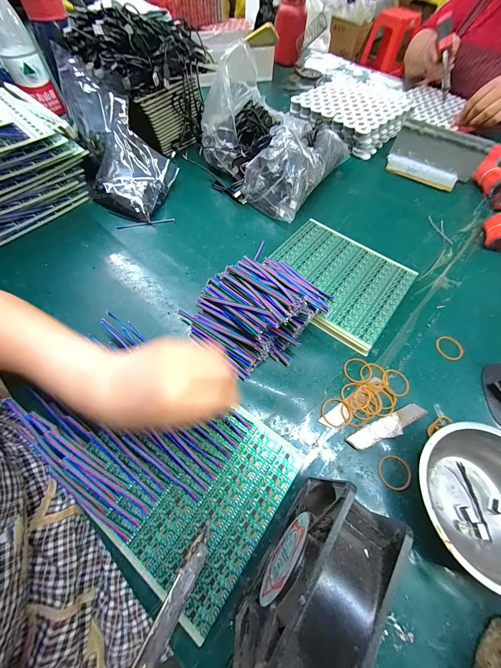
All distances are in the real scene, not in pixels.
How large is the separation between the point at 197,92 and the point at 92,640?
0.886 m

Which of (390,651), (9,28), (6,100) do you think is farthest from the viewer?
(9,28)

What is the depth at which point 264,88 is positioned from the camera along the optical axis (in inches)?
29.12

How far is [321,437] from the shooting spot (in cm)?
27.3

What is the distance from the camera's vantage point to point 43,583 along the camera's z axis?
0.786 feet

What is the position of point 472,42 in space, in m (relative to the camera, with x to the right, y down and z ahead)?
(0.629, -0.828, 0.698)

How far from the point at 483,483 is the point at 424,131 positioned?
60.5 cm

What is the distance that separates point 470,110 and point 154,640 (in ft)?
3.353

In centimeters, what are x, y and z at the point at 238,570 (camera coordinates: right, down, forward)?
(-1.0, 20.7, 21.5)

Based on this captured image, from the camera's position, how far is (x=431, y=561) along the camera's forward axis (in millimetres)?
225

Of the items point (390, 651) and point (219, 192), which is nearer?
point (390, 651)

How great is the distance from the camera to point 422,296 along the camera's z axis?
36.8 cm

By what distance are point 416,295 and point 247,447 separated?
0.327 m

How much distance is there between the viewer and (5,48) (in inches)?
18.04

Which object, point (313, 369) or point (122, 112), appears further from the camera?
point (122, 112)

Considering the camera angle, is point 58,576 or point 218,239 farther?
point 218,239

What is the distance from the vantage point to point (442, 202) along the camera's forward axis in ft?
1.564

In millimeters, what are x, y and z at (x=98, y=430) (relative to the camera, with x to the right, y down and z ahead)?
(-164, 104, 266)

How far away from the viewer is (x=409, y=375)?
12.19 inches

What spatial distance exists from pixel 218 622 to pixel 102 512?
13.7 cm

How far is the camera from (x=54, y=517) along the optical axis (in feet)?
0.899

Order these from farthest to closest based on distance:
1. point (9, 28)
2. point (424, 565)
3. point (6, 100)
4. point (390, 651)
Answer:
1. point (9, 28)
2. point (6, 100)
3. point (424, 565)
4. point (390, 651)

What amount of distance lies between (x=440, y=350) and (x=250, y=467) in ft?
0.941
